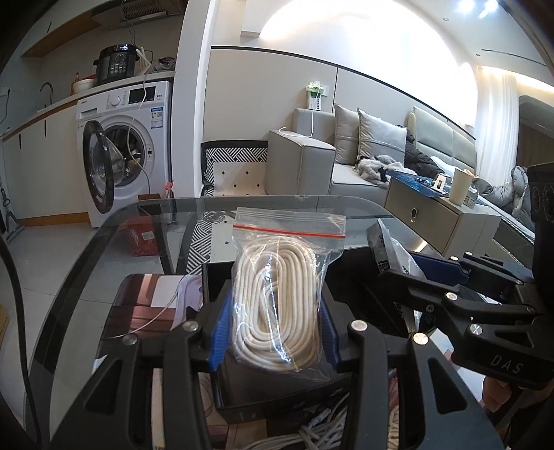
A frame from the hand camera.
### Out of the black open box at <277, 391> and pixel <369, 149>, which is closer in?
black open box at <277, 391>

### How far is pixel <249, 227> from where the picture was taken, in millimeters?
144

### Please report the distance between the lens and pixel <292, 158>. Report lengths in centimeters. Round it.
107

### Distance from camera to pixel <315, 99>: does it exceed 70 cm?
Yes.

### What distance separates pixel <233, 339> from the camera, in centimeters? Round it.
9

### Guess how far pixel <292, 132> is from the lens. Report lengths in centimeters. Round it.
142

